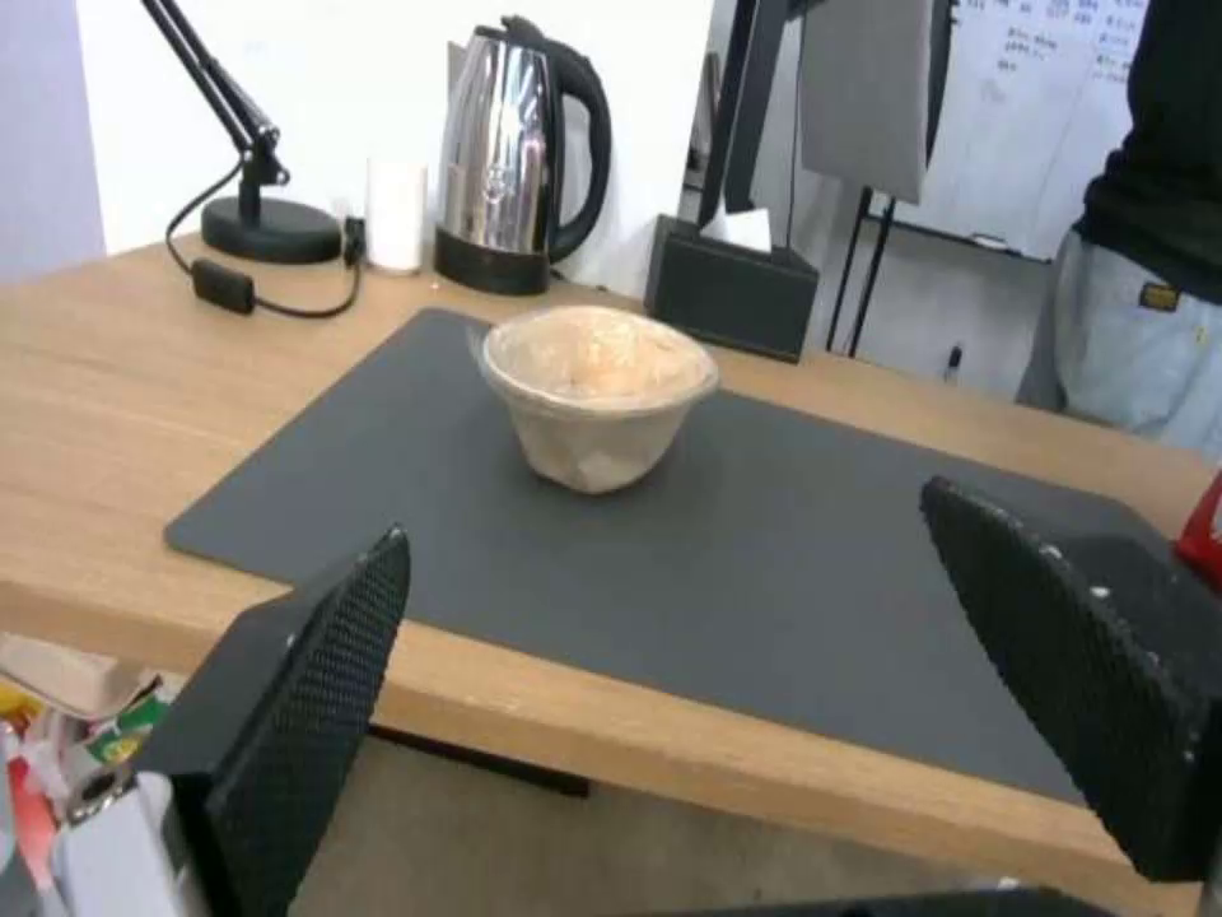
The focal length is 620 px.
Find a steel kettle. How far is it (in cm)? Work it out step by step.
Pixel: (503, 237)
Opposite edges: (444, 145), (609, 169)
Size in the image = √((609 - 444)² + (169 - 145)²) = 167 px
Real size ≈ 19.9 cm
Distance = focal length · real size / size in the image = 620 · 19.9 / 167 = 73.9 cm
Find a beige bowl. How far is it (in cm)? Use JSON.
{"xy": [625, 412], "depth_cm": 36.4}
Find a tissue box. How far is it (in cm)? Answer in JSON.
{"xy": [736, 297], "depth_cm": 76.5}
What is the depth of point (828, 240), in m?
2.814
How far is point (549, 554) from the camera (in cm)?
36.1
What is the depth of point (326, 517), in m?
0.339
